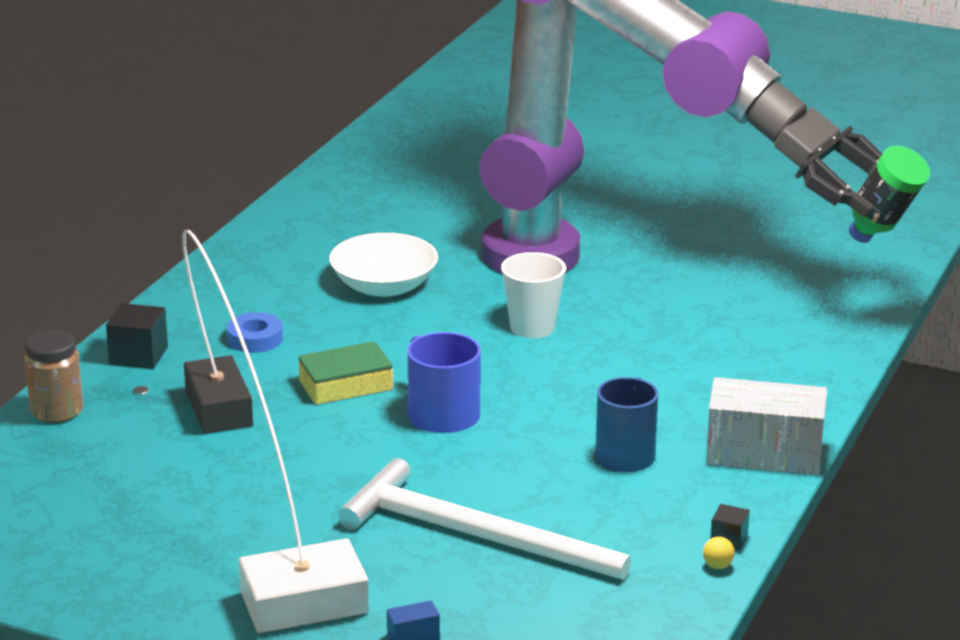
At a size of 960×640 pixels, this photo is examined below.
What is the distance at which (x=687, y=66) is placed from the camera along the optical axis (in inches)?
107.75

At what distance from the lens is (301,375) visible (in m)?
2.69

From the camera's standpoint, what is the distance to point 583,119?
338.8 centimetres

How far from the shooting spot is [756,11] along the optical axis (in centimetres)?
378.0

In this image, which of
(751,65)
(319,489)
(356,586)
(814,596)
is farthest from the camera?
(814,596)

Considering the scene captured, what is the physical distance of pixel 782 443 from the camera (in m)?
2.52

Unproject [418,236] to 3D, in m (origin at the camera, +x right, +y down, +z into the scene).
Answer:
(-0.081, -0.110, 3.046)

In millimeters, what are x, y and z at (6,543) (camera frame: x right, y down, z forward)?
(-495, 234, 2408)

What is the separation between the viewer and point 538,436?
2600mm

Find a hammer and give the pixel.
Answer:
(474, 523)

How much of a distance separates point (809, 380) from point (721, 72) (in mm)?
378

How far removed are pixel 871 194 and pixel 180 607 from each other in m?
0.95

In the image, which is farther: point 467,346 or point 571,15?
point 571,15

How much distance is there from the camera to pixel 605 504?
8.127 feet

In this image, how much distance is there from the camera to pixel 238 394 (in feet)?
8.53

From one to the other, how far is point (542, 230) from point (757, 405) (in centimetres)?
51.7

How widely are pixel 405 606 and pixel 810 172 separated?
77.7cm

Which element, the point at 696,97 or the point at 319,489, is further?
the point at 696,97
